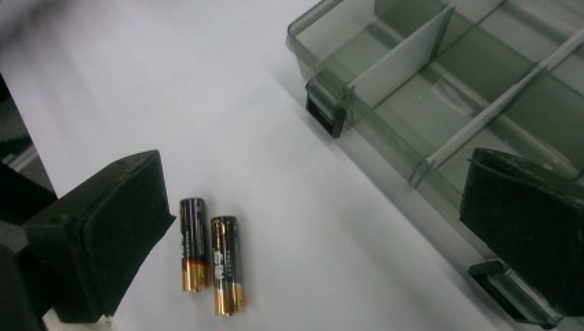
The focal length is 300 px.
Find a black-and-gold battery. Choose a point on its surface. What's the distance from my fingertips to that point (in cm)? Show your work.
Where the fingertips would meet: pixel (315, 182), depth ≈ 11.2 cm
Black-and-gold battery: pixel (223, 224), depth ≈ 15.9 cm
Ahead = object depth − fingertip depth = 15.9 − 11.2 = 4.7 cm
Right of the fingertips ≈ -4.5 cm
Down from the fingertips ≈ 2.5 cm
Straight-line distance = √(ahead² + right² + down²) = √(4.7² + (-4.5)² + 2.5²) = 7.0 cm
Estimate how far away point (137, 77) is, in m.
0.22
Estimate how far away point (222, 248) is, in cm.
15.6
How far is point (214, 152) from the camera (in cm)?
18.8
